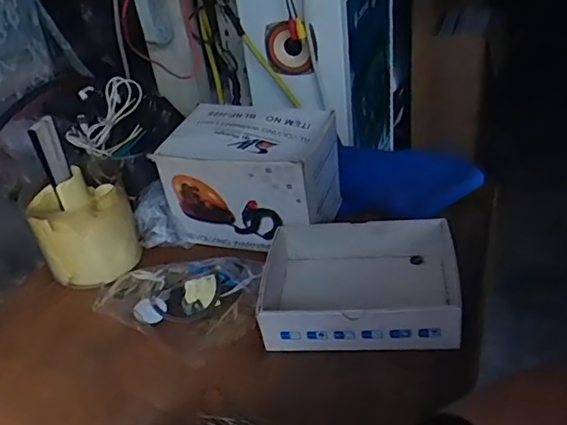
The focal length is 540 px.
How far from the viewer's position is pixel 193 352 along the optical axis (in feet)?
1.850

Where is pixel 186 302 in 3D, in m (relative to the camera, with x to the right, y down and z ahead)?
(-0.112, 0.104, 0.622)

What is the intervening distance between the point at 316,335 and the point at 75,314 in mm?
296

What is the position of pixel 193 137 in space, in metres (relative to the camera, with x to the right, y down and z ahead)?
(-0.116, -0.097, 0.690)

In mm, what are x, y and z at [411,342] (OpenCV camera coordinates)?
(128, 129, 534)

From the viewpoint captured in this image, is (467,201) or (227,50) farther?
(227,50)

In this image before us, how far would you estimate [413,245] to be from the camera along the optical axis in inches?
25.44

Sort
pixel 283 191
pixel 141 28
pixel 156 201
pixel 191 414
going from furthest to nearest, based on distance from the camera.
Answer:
1. pixel 141 28
2. pixel 156 201
3. pixel 283 191
4. pixel 191 414

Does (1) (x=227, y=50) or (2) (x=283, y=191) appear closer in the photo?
(2) (x=283, y=191)

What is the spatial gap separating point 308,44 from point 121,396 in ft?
1.643

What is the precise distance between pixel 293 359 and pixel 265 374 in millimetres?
33

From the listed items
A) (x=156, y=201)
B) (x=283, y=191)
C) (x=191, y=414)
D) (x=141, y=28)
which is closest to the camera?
(x=191, y=414)

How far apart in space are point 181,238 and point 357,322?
305 millimetres

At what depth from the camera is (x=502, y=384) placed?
1479 mm

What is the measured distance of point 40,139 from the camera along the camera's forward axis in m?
0.627

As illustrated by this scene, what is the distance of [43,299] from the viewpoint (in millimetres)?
676

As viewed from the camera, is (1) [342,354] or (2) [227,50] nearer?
(1) [342,354]

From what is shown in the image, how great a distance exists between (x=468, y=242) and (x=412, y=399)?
0.293 m

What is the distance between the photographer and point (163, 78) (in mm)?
834

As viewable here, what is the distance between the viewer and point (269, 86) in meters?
0.827

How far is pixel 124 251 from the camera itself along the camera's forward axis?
2.284 ft

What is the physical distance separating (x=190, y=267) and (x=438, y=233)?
0.303 meters

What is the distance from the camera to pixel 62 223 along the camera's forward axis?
0.637 m
